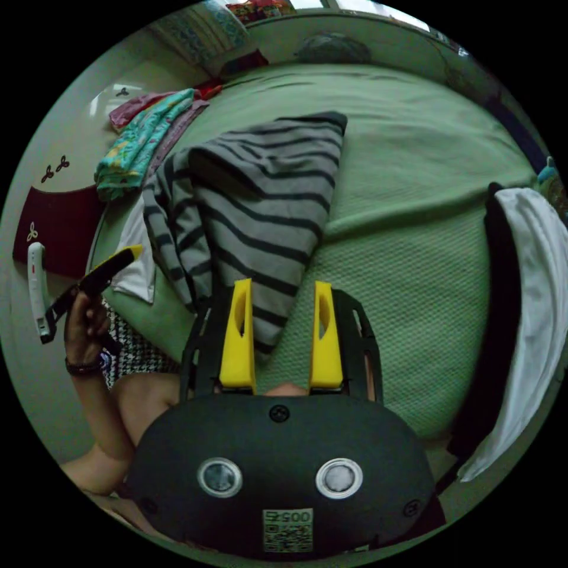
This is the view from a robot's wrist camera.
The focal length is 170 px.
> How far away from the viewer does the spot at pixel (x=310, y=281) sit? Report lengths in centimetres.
19.3 centimetres
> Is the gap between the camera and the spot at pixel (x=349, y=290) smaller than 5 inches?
no
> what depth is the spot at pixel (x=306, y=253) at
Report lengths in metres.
0.179 metres
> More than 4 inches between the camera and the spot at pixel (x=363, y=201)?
yes
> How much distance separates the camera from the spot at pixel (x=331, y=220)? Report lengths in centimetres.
19.2 centimetres
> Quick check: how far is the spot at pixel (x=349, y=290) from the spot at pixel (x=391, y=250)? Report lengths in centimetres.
7.2 centimetres
